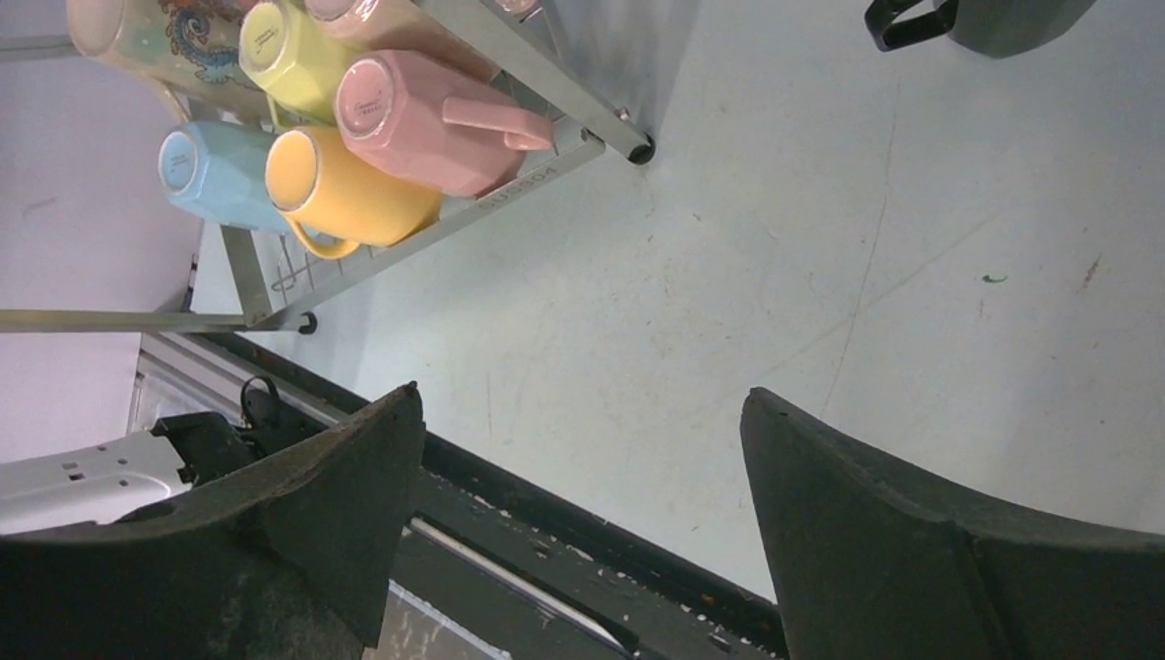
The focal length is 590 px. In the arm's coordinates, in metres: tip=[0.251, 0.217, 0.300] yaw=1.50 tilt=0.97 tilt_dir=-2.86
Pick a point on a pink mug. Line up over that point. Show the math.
Pink mug: pixel (430, 124)
Spot straight below the gripper: (769, 351)
Gap right in the picture ≈ -0.170 m
Gap up in the picture ≈ 0.136 m
Picture right, in the arm's axes = (cos(yaw), sin(yaw)) = (cos(1.50), sin(1.50)) = (0.071, 0.997)
Picture up, in the arm's axes = (-sin(yaw), cos(yaw)) = (-0.997, 0.071)
Move = gap right × picture right + gap up × picture up = -0.170 × (0.071, 0.997) + 0.136 × (-0.997, 0.071) = (-0.148, -0.160) m
New position = tip + move = (0.251, 0.217) + (-0.148, -0.160) = (0.103, 0.057) m
Distance to move = √((-0.148)² + (-0.160)²) = 0.218 m
Lined up before the move (within 0.02 m)? 0.218 ≥ 0.02, so no
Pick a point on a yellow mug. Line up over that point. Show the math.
Yellow mug: pixel (333, 195)
Spot straight below the gripper: (769, 351)
Gap right in the picture ≈ -0.253 m
Gap up in the picture ≈ 0.102 m
Picture right, in the arm's axes = (cos(yaw), sin(yaw)) = (cos(1.50), sin(1.50)) = (0.071, 0.997)
Picture up, in the arm's axes = (-sin(yaw), cos(yaw)) = (-0.997, 0.071)
Move = gap right × picture right + gap up × picture up = -0.253 × (0.071, 0.997) + 0.102 × (-0.997, 0.071) = (-0.120, -0.245) m
New position = tip + move = (0.251, 0.217) + (-0.120, -0.245) = (0.131, -0.028) m
Distance to move = √((-0.120)² + (-0.245)²) = 0.273 m
Lined up before the move (within 0.02 m)? 0.273 ≥ 0.02, so no
